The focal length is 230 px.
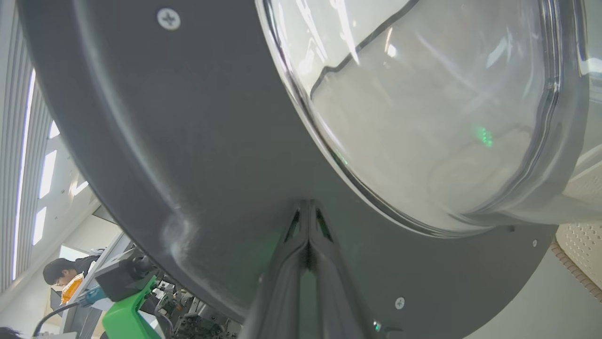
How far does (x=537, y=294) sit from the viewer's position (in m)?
0.42

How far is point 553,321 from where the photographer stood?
0.38 metres

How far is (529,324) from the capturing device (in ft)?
1.34

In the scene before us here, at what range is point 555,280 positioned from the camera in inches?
16.02
